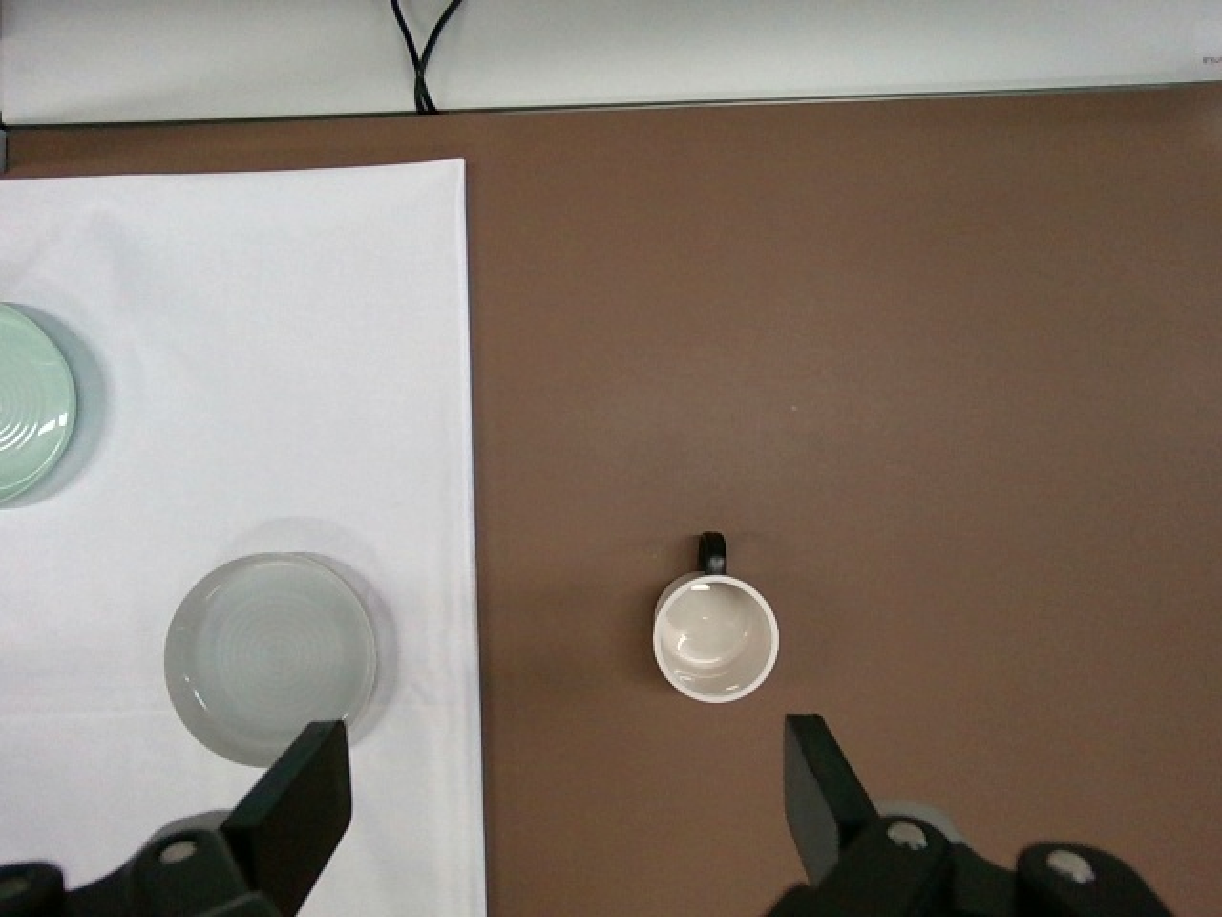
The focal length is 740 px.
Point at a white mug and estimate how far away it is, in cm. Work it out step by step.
Position in the image: (716, 635)
Opposite edges: (675, 581), (752, 691)
Apparent size = √((752 - 675)² + (691 - 581)²) = 134 px
Actual size ≈ 10.6 cm
Depth = focal length × actual size / apparent size = 740 × 10.6 / 134 = 58.5 cm
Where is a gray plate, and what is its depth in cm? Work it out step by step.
Position in the image: (268, 660)
Opposite edges: (172, 702), (368, 604)
Apparent size = √((368 - 172)² + (702 - 604)²) = 219 px
Actual size ≈ 19.3 cm
Depth = focal length × actual size / apparent size = 740 × 19.3 / 219 = 65.2 cm
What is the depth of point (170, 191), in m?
0.669
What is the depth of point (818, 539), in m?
0.642
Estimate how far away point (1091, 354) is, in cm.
64.1
